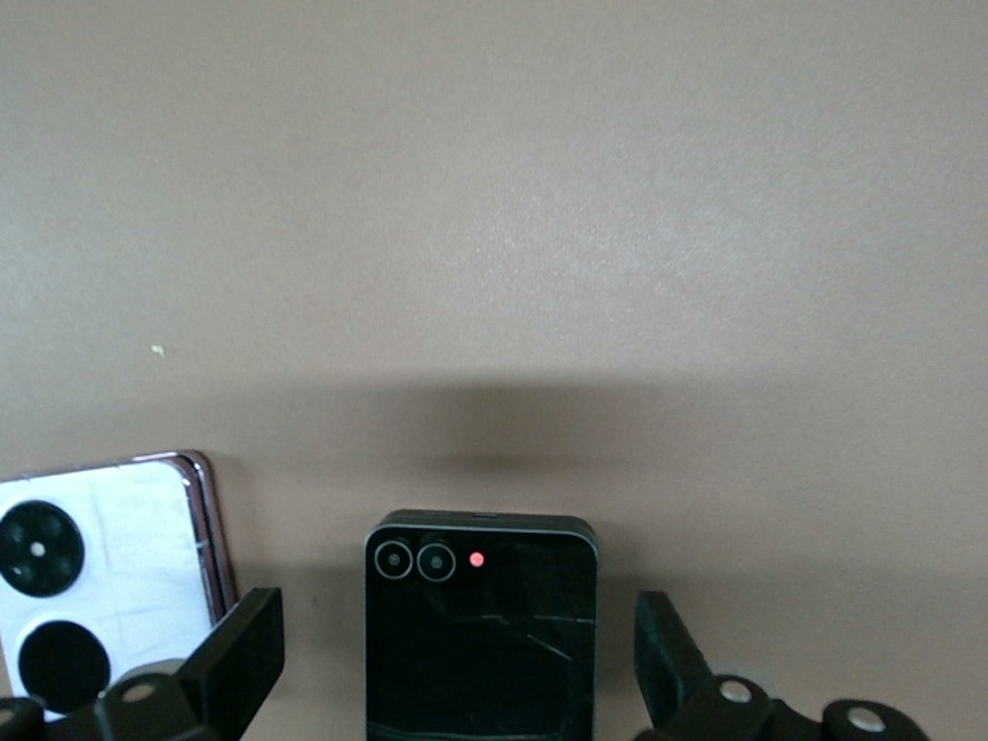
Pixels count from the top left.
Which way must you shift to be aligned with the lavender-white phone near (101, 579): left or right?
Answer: The lavender-white phone near (101, 579) lies to the gripper's left.
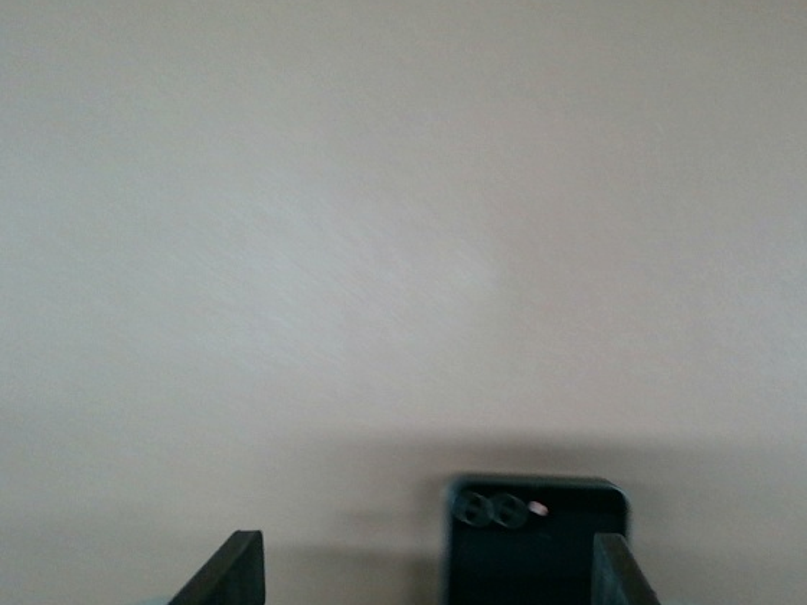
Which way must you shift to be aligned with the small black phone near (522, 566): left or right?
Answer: The small black phone near (522, 566) lies to the gripper's right.
